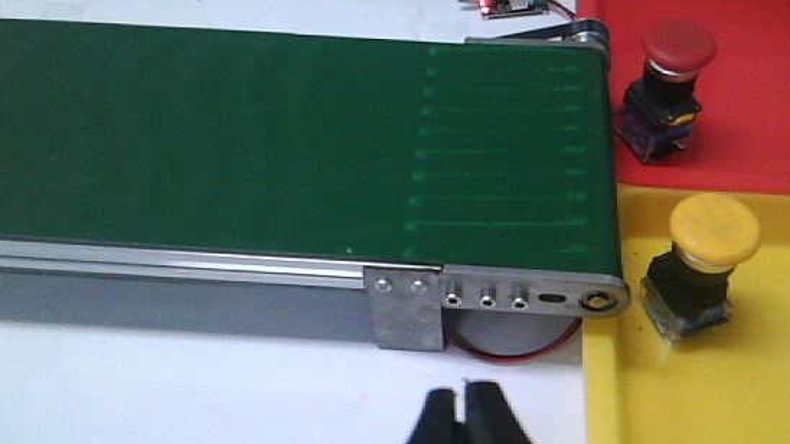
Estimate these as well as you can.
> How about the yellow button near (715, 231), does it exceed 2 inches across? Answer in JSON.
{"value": false}
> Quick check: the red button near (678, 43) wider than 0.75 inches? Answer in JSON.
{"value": true}
